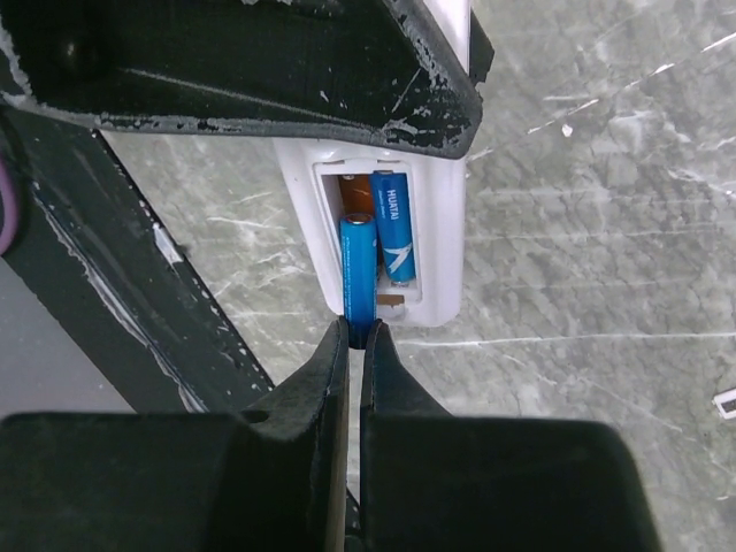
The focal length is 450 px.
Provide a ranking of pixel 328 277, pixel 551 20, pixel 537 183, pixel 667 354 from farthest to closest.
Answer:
1. pixel 667 354
2. pixel 537 183
3. pixel 551 20
4. pixel 328 277

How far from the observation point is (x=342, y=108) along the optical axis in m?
0.086

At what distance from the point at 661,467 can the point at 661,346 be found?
0.114m

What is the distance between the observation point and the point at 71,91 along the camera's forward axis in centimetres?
7.8

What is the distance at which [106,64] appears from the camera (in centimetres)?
8.0

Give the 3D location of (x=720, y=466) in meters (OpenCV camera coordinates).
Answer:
(0.267, 0.150, 0.348)

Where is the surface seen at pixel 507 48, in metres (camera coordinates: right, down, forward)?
(0.071, -0.122, 0.244)

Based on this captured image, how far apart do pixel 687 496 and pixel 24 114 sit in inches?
21.82

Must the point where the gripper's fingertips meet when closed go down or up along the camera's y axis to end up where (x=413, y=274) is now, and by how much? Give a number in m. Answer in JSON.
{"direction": "up", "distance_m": 0.018}

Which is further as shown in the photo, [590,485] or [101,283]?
[101,283]

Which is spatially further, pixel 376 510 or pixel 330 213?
pixel 330 213

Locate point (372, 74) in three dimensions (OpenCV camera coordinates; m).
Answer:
(-0.001, -0.036, 0.081)

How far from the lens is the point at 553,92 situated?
0.251 metres

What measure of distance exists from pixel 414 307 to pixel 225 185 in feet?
0.622

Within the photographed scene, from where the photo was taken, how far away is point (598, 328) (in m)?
0.308

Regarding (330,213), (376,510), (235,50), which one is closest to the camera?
(376,510)

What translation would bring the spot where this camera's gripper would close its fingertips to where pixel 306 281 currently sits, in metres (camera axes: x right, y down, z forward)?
(-0.043, -0.013, 0.162)

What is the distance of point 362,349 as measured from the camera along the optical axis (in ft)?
0.368

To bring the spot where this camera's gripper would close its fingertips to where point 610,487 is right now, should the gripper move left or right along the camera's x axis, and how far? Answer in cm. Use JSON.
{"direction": "right", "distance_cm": 2.1}

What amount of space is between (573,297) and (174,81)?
28.0cm

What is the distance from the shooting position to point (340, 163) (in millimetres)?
108

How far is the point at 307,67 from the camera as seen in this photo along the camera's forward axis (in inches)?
3.18

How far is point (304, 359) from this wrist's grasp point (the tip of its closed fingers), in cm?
20.0

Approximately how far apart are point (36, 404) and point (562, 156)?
17.58 inches

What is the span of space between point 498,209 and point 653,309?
0.128 meters

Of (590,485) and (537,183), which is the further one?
(537,183)

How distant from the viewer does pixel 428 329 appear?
1.047 ft
